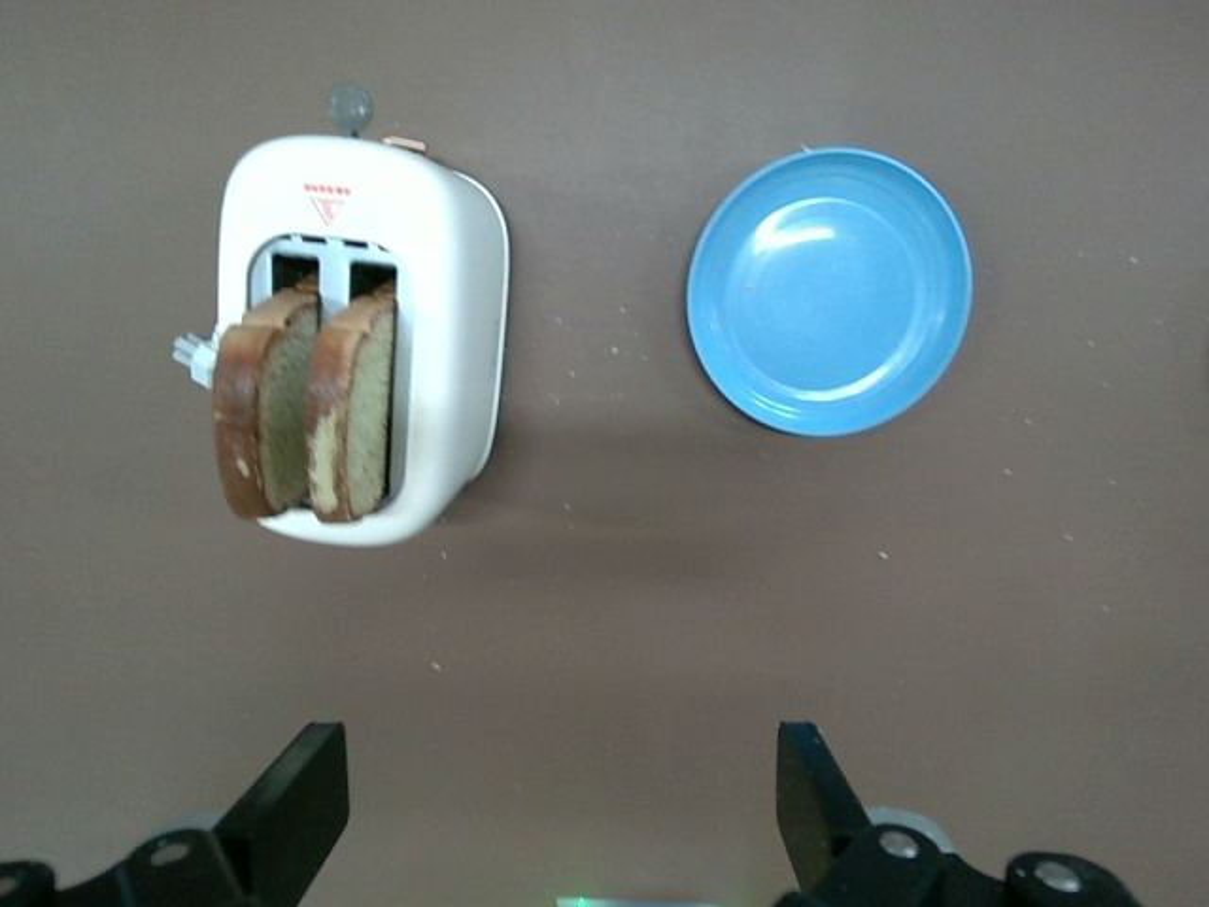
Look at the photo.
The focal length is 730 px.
the blue plate at (828, 274), width
(in millimeters)
Answer: around 198 mm
The blue plate at (828, 274) or the top bread slice at (261, 363): which one is nearer the camera?
Answer: the top bread slice
